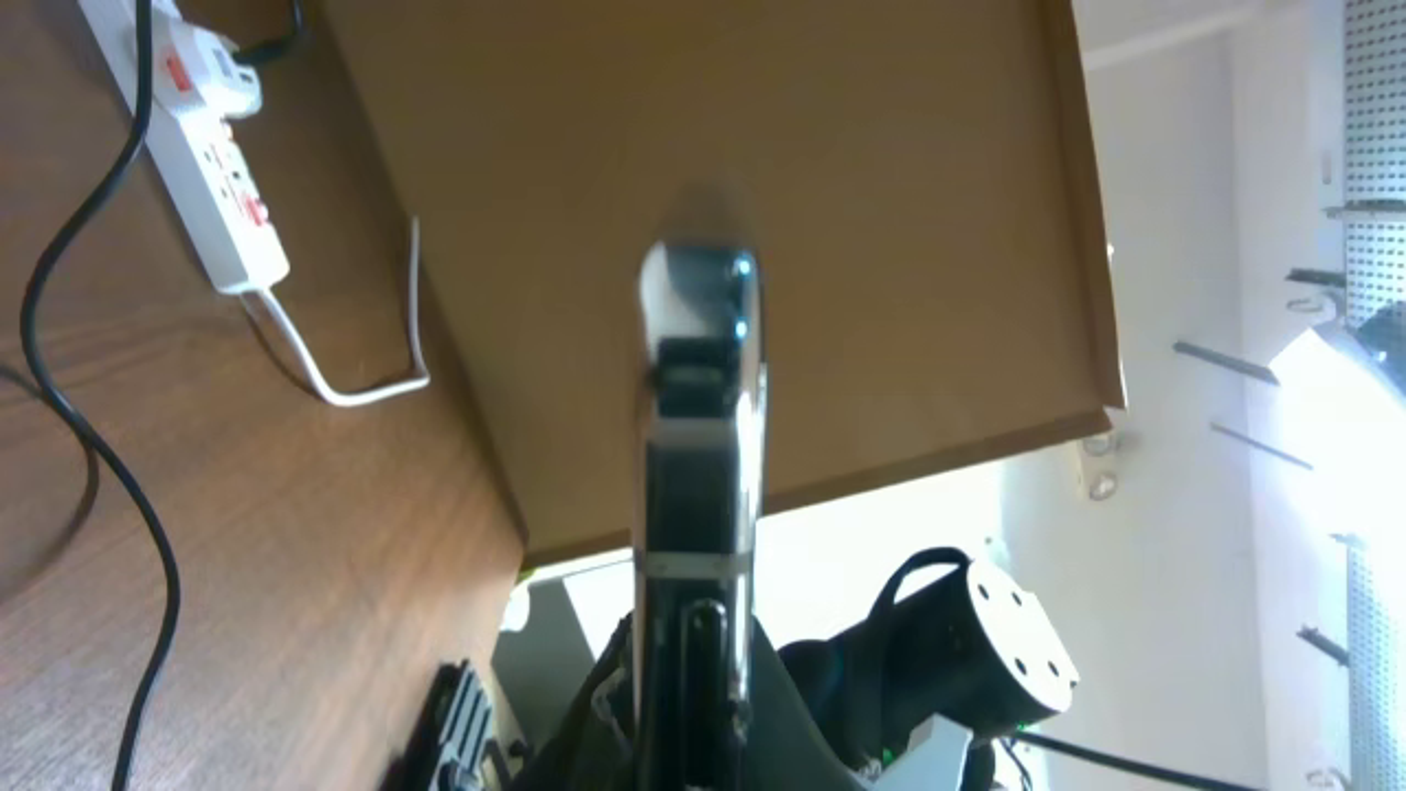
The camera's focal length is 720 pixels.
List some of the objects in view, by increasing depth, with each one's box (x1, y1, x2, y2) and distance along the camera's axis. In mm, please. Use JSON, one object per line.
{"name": "black cable", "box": [839, 547, 971, 767], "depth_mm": 261}
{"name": "white plug adapter", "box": [154, 13, 261, 119], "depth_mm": 402}
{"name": "white power strip", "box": [79, 0, 431, 406], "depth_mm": 404}
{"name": "black cable", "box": [233, 0, 305, 66], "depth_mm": 445}
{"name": "brown cardboard box", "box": [327, 0, 1123, 565], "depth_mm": 810}

